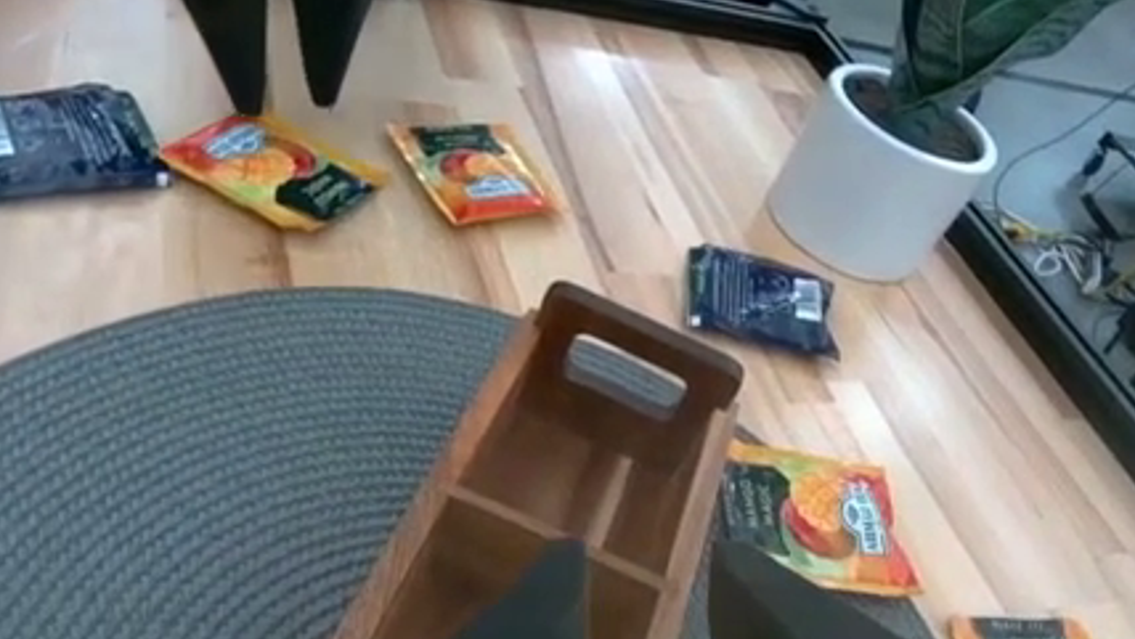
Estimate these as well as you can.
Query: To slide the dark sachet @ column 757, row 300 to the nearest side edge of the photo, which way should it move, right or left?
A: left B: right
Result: B: right
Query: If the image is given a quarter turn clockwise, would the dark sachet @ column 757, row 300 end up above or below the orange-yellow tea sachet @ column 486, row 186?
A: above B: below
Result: B: below
